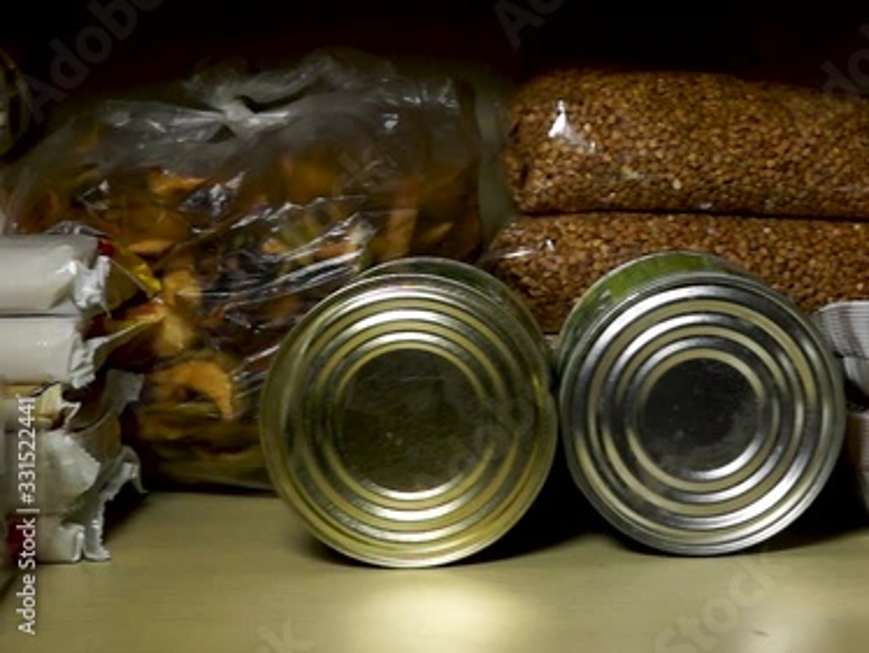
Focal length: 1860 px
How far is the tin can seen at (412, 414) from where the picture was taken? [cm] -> 59.1 cm
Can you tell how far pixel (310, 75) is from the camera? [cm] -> 70.0 cm
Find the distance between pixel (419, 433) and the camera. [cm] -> 59.1 cm
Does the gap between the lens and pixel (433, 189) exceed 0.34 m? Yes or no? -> yes
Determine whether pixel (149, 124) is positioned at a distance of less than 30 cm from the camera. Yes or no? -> no
